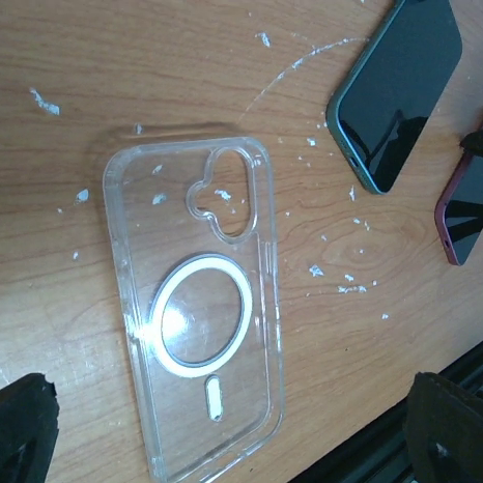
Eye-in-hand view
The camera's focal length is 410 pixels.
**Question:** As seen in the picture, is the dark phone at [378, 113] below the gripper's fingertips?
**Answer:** No

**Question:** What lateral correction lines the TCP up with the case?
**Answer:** Left 1.3cm

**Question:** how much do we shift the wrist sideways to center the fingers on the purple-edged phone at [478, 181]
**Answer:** Right 21.4cm

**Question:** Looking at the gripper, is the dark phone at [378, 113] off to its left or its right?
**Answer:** Right

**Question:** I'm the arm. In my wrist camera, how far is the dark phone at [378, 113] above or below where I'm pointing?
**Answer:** Up 4.5cm

